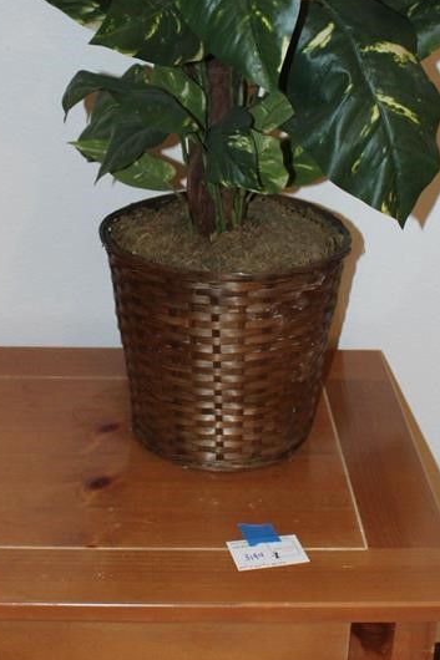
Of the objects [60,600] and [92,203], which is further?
[92,203]

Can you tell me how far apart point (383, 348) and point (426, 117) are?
2.15ft

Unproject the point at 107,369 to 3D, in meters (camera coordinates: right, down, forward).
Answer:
(-0.14, 0.05, 1.66)

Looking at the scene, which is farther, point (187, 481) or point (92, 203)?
point (92, 203)

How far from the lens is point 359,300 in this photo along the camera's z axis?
5.86ft

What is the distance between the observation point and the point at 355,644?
132 centimetres

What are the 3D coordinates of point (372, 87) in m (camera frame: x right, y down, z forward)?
(0.14, -0.22, 1.21)

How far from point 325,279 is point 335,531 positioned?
0.83ft

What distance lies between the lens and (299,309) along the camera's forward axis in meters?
1.36

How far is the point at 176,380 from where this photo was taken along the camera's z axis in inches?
54.9

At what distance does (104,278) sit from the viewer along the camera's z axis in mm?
1756

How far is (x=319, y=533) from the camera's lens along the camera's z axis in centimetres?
135

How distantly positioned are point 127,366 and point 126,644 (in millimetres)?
308

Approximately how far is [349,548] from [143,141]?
0.44 meters

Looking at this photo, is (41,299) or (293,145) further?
(41,299)

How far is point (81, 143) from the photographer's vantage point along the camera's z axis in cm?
137

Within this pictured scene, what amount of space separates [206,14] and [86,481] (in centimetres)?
54

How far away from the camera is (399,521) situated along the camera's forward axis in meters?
1.38

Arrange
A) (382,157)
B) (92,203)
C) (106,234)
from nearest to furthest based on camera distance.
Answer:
(382,157) < (106,234) < (92,203)

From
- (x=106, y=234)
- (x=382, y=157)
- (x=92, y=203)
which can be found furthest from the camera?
(x=92, y=203)

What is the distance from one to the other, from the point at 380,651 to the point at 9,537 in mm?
376

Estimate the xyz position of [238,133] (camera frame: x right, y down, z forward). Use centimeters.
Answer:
(2, -19, 128)

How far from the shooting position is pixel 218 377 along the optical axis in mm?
1376
